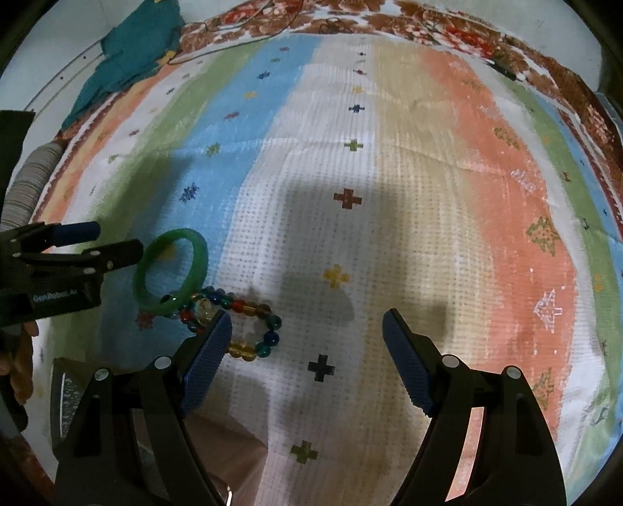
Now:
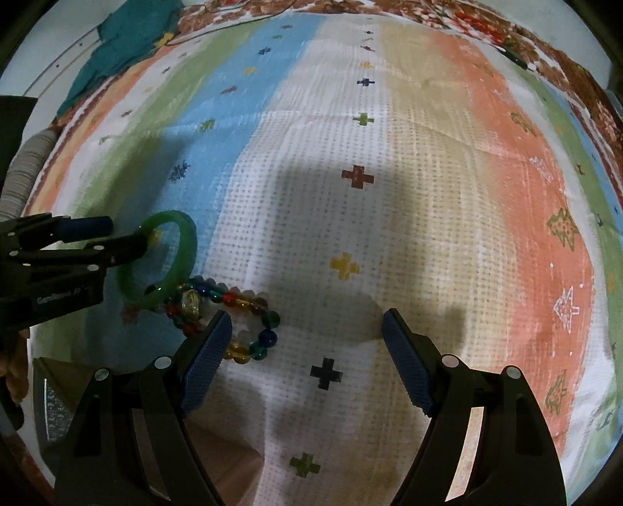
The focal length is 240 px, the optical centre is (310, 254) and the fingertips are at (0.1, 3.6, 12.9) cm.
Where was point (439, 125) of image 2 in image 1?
[423, 147]
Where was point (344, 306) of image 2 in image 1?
[336, 310]
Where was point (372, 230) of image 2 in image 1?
[360, 245]
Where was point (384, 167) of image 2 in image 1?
[371, 189]
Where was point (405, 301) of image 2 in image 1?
[390, 305]
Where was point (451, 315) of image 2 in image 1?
[431, 318]
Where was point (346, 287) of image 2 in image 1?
[338, 294]
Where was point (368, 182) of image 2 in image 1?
[356, 203]
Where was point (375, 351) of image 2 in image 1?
[364, 349]
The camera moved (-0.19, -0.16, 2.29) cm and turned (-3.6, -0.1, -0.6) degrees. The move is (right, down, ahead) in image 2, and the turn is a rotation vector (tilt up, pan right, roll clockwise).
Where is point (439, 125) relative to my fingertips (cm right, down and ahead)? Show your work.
In image 1: (423, 147)
Lens distortion: too large to triangulate
Depth by eye ≈ 15.7 cm
Right of the camera ≈ 10.6 cm
Down from the camera ≈ -10.7 cm
From the fingertips = (right, down, depth) - fingertips = (10.6, -10.7, 15.7) - (0.1, 3.6, 12.9) = (10.5, -14.3, 2.8) cm
Would closing now pinch that exact spot? no
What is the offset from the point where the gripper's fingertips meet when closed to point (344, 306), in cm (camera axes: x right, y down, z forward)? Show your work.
In image 1: (336, 310)
Lens distortion: small
Without the rotation = (336, 310) rotated by (3.6, 0.1, 0.6) degrees = (336, 295)
Parallax in y = 295 - 306 = -11 px
Pixels from centre = 295 - 254 = 41 px
Depth = (focal length × move down - pixels from centre × move ahead) / parallax = (240 × (-0.16) - 41 × 2.29) / (-11) = (-38.4 - 93.89) / (-11) = -132.29 / (-11) = 12.0 cm
Right of the camera = (x - centre x) × depth / focal length = (344 - 310) × 12.0 / 240 = 1.7 cm
Down from the camera = (y - centre y) × depth / focal length = (306 - 254) × 12.0 / 240 = 2.6 cm
From the fingertips = (right, down, depth) - fingertips = (1.7, 2.6, 12.0) - (0.1, 3.6, 12.9) = (1.6, -1.0, -0.9) cm
Would closing now pinch that exact spot? maybe
